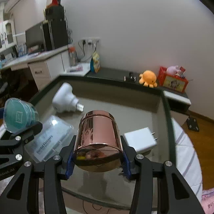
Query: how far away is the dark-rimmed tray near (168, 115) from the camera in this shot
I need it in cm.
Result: 15cm or so.
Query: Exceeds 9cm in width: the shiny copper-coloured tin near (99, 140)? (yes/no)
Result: No
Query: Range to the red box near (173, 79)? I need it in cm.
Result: It's 77cm away.
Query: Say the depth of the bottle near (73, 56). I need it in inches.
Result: I'd say 43in.
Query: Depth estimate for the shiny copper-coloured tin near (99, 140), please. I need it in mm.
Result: Roughly 79mm from the viewpoint.
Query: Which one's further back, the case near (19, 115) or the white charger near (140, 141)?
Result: The white charger lies farther out.
